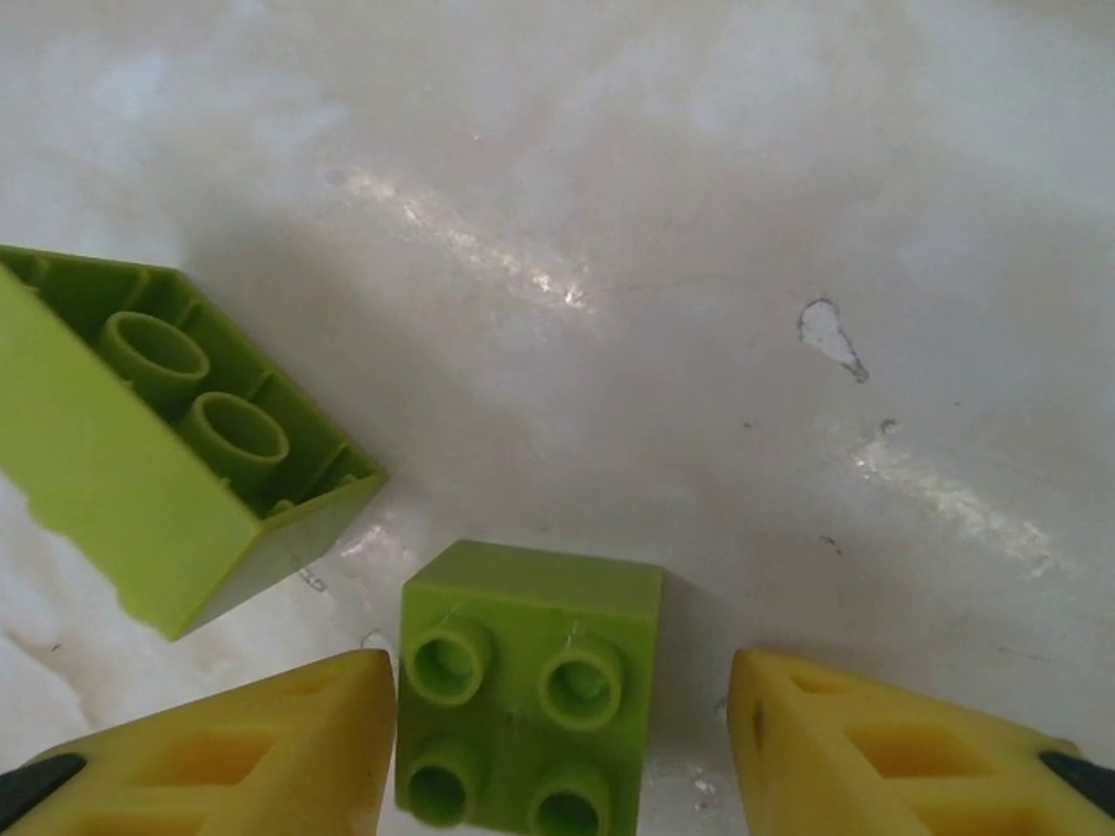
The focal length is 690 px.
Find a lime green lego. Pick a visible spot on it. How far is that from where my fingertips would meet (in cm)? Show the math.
Where the fingertips would meet: at (562, 684), depth ≈ 9.3 cm
Lime green lego: at (161, 443), depth ≈ 7.4 cm
Ahead = object depth - fingertip depth = 7.4 - 9.3 = -1.9 cm
Right of the fingertips ≈ -4.4 cm
Down from the fingertips ≈ -3.3 cm
Total distance = sqrt(ahead^2 + right^2 + down^2) = sqrt((-1.9)^2 + (-4.4)^2 + (-3.3)^2) = 5.8 cm
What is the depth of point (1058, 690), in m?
0.09
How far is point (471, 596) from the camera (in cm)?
8.3
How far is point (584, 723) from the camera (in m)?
0.08
